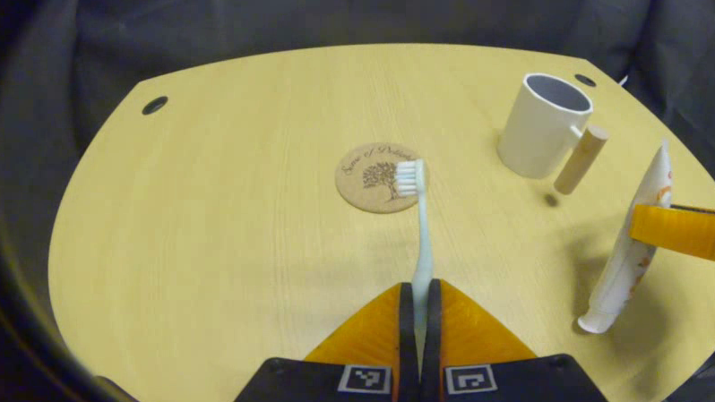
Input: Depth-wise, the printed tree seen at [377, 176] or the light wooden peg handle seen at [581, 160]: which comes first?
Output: The light wooden peg handle
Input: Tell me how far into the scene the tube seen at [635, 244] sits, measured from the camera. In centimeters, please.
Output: 13.1cm
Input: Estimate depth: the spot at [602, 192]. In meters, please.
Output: 0.269m
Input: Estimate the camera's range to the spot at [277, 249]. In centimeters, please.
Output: 26.3cm
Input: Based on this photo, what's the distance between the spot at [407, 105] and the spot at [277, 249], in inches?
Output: 11.4in
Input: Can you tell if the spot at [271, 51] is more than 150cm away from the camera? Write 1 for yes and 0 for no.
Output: 0
